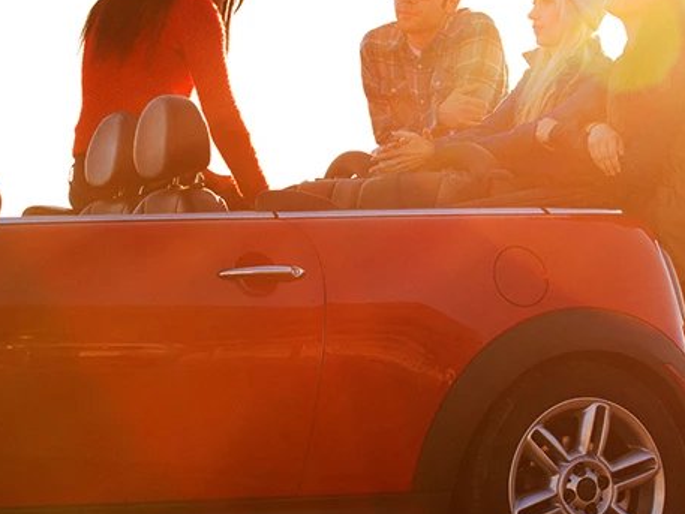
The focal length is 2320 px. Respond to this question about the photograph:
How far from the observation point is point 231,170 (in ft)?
23.6

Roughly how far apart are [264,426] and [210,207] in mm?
696

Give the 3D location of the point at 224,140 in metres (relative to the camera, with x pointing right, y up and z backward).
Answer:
(-0.37, 0.36, -7.27)

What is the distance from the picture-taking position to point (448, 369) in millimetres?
6592

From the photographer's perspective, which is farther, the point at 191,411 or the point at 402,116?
the point at 402,116

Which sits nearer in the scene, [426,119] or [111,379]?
[111,379]

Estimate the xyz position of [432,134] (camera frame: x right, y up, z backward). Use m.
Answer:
(0.33, 0.45, -8.56)

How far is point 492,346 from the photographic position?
21.9 ft

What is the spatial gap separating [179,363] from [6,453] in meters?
0.50

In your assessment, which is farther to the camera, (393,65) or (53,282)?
(393,65)

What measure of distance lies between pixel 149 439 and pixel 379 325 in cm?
72

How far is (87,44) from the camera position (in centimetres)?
744

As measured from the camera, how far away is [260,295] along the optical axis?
6359 millimetres

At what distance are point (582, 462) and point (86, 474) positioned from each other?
1.53m

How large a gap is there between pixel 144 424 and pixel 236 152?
1.26 meters

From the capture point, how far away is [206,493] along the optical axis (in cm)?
634

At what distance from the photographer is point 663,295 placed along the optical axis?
713 cm

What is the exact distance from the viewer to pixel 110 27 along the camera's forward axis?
7364mm

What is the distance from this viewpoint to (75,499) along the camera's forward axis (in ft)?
20.4

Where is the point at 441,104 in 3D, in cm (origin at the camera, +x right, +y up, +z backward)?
(36, 56, -857)

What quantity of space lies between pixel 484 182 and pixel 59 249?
1.65m
